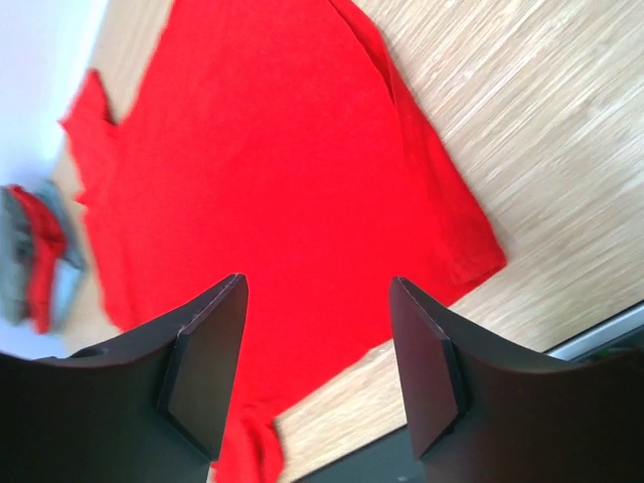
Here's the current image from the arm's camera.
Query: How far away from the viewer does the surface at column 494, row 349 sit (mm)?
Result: around 83 mm
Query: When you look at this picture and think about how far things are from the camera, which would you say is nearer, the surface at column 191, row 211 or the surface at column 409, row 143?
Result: the surface at column 409, row 143
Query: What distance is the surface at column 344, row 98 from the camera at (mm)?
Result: around 353 mm
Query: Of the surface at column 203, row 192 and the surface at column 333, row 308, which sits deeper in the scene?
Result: the surface at column 203, row 192
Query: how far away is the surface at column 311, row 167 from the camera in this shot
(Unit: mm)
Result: around 384 mm
